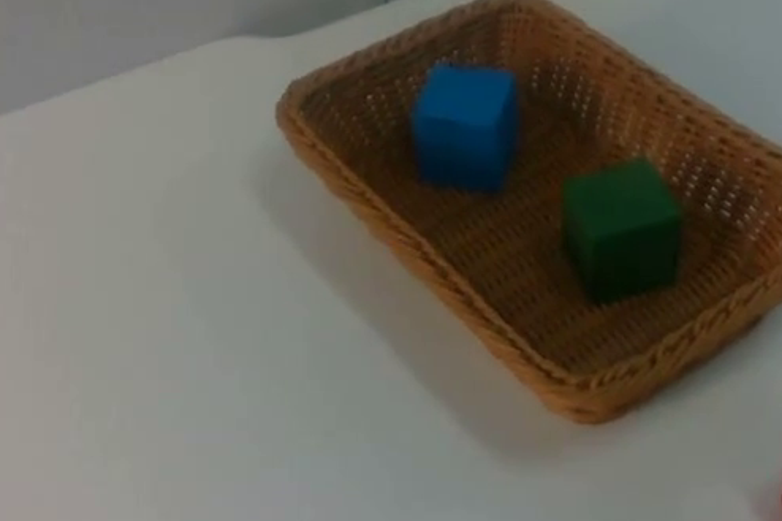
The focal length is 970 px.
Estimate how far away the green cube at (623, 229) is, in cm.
51.2
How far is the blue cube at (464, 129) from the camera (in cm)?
55.8
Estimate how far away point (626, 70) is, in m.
0.56
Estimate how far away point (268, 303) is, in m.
0.55
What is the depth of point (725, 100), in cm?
64.5
